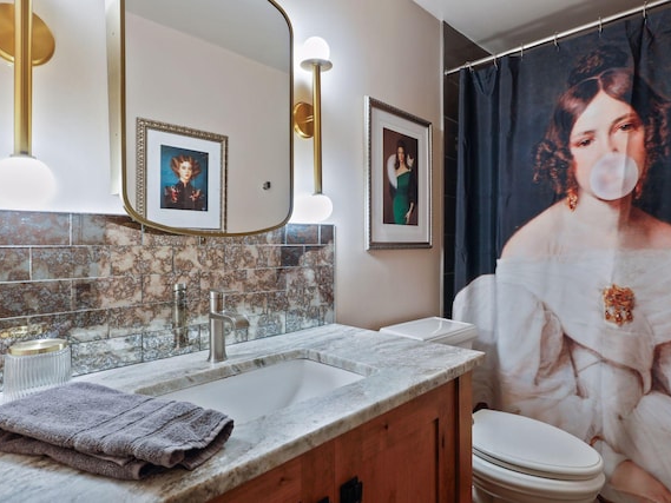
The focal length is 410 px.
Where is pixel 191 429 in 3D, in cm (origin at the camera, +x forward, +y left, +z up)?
(61, 21, -26)

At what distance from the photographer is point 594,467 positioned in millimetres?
1309

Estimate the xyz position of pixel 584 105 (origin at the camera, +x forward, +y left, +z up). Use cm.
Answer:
(171, -104, 61)

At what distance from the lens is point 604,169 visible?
64.8 inches

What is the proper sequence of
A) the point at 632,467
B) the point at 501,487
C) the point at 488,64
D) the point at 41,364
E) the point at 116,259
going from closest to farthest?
the point at 41,364 < the point at 116,259 < the point at 501,487 < the point at 632,467 < the point at 488,64

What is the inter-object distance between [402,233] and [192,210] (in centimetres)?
102

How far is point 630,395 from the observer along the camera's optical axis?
1.60 meters

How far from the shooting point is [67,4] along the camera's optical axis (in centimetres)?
94

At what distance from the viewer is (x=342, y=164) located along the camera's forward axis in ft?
5.28

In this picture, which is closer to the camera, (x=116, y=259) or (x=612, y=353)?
(x=116, y=259)

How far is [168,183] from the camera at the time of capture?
42.5 inches

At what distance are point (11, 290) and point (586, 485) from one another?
165 cm

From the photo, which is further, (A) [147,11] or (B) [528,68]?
(B) [528,68]

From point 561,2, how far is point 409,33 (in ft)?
2.45

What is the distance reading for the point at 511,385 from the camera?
1.91m

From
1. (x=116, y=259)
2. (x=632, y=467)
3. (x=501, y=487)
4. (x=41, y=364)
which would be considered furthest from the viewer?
(x=632, y=467)

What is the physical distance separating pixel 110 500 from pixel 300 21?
57.3 inches

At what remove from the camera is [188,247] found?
44.2 inches

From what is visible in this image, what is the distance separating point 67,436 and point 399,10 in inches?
79.3

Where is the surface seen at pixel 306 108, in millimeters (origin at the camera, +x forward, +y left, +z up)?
(1439, 102, 497)

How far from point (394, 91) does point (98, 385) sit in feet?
5.34

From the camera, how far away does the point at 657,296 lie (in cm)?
154

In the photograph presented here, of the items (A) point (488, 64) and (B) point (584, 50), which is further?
(A) point (488, 64)
